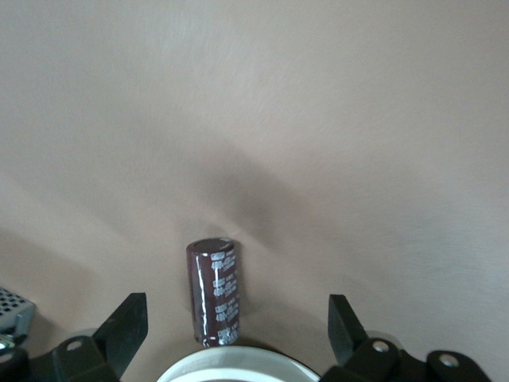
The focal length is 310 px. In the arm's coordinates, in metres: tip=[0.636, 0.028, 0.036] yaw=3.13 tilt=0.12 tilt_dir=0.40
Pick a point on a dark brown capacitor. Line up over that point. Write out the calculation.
Dark brown capacitor: pixel (213, 290)
Spot straight below the gripper: (248, 279)
Error right in the picture: about -0.017 m
Error up in the picture: about 0.003 m
Picture right, in the arm's axes = (cos(yaw), sin(yaw)) = (cos(3.13), sin(3.13)) = (-1.000, 0.012)
Picture up, in the arm's axes = (-sin(yaw), cos(yaw)) = (-0.012, -1.000)
Move = error right * picture right + error up * picture up = -0.017 * (-1.000, 0.012) + 0.003 * (-0.012, -1.000) = (0.017, -0.003) m
New position = tip + move = (0.636, 0.028) + (0.017, -0.003) = (0.653, 0.025) m
Length of the move = sqrt(0.017^2 + (-0.003)^2) = 0.017 m
Already lined up (within 0.02 m)? 0.017 < 0.02, so yes
